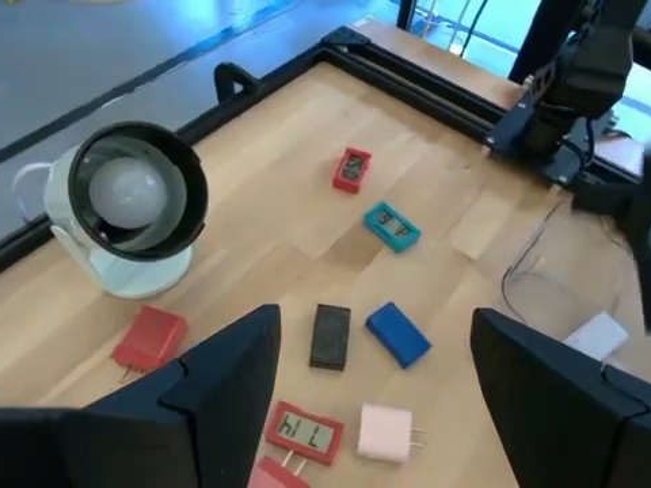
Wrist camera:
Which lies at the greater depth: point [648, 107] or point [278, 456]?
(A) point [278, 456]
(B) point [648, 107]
(B) point [648, 107]

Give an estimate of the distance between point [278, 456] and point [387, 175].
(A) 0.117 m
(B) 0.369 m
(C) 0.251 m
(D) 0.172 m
(B) 0.369 m

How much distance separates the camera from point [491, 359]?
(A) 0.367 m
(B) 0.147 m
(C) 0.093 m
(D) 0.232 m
(C) 0.093 m

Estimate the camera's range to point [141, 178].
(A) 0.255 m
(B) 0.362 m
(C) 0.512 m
(B) 0.362 m

